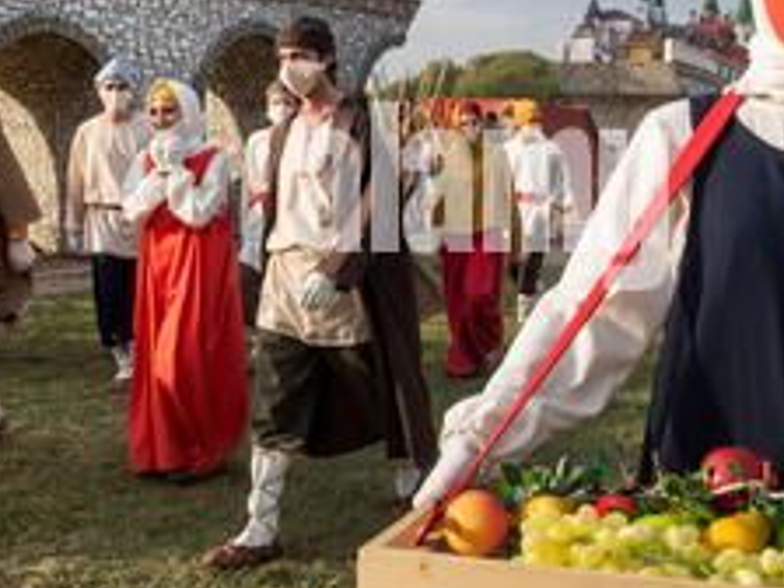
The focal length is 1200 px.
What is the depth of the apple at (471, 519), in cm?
207.0
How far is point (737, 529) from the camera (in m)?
2.047
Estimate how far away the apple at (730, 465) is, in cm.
220.3
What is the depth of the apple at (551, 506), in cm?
214.5
